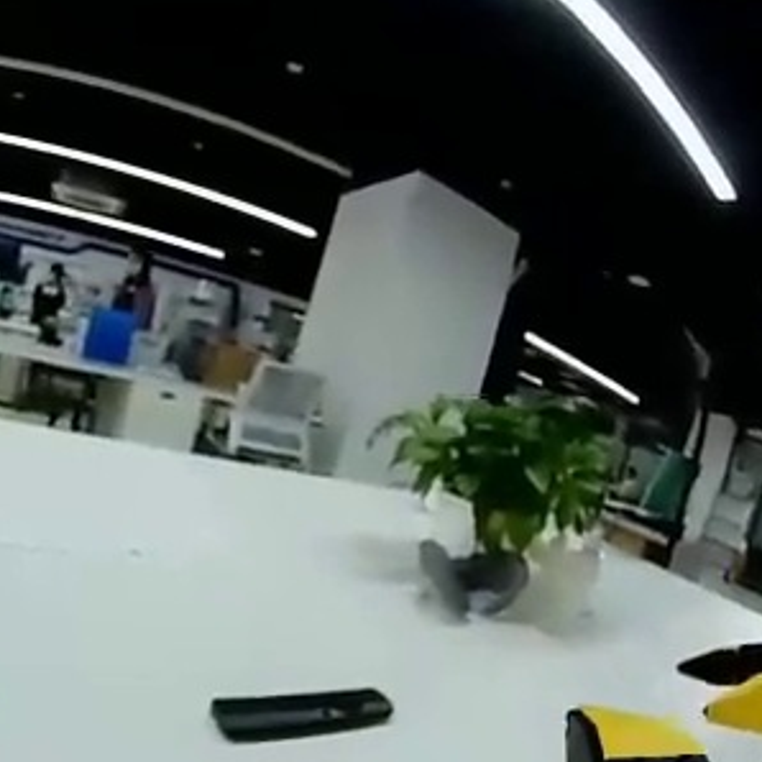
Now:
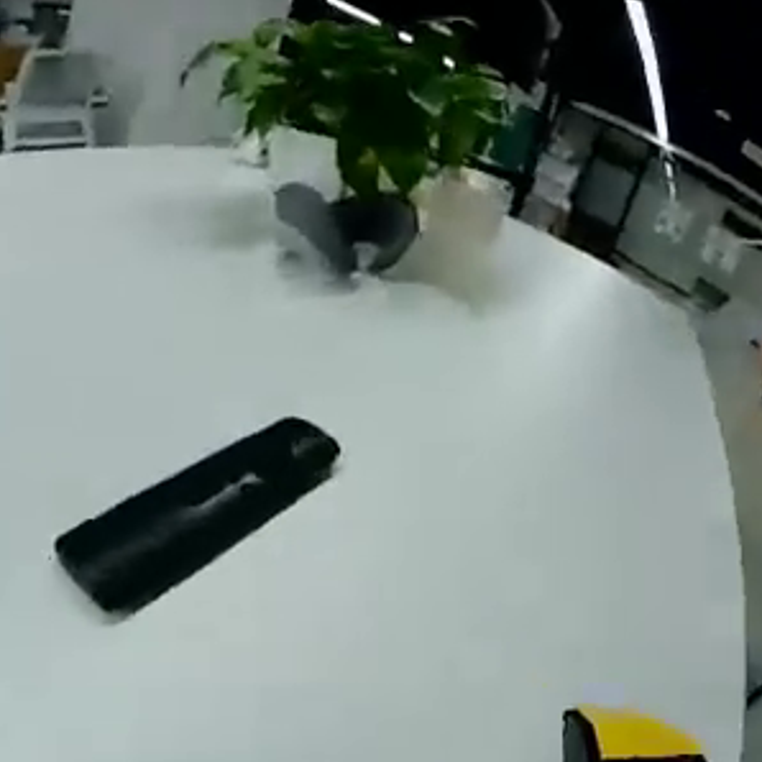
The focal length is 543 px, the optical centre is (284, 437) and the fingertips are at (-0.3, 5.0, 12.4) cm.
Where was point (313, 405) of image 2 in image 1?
[394, 688]
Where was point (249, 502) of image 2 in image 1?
[326, 720]
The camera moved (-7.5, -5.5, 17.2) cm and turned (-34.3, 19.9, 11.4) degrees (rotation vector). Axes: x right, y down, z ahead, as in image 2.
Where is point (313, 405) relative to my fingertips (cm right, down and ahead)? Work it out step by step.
In image 1: (394, 688)
Lens distortion: too large to triangulate
Depth ≈ 33.9 cm
Right of the camera = (x − centre x) × depth ÷ focal length = (313 − 284) × 33.9 ÷ 543 = 1.8 cm
Down from the camera = (y − centre y) × depth ÷ focal length = (405 − 437) × 33.9 ÷ 543 = -2.0 cm
From the fingertips = (right, down, depth) − fingertips = (1.8, -2.0, 33.9) − (-0.3, 5.0, 12.4) = (2.1, -7.0, 21.5) cm
Between the fingers? no
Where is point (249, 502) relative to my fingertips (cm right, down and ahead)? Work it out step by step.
In image 1: (326, 720)
Lens distortion: too large to triangulate
Depth ≈ 24.6 cm
Right of the camera = (x − centre x) × depth ÷ focal length = (249 − 284) × 24.6 ÷ 543 = -1.6 cm
Down from the camera = (y − centre y) × depth ÷ focal length = (502 − 437) × 24.6 ÷ 543 = 2.9 cm
From the fingertips = (right, down, depth) − fingertips = (-1.6, 2.9, 24.6) − (-0.3, 5.0, 12.4) = (-1.3, -2.1, 12.2) cm
Between the fingers? no
